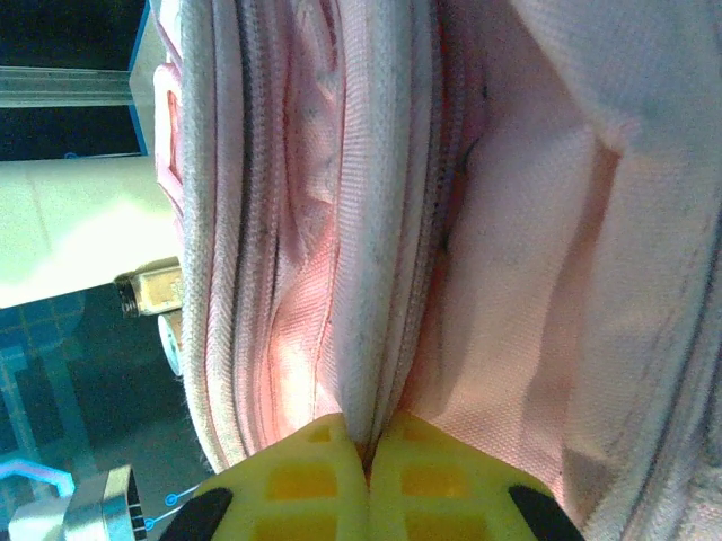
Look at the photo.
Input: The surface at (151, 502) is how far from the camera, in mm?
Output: I'd say 667 mm.
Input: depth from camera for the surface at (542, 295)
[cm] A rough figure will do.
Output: Roughly 7 cm from the viewpoint.
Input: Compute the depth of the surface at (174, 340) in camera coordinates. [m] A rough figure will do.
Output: Estimated at 0.49 m.
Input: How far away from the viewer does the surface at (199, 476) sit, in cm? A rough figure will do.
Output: It's roughly 71 cm from the lens.
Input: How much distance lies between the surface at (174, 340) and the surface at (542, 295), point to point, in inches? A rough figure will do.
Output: It's about 19 in.
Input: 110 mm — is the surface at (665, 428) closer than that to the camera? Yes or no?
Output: yes
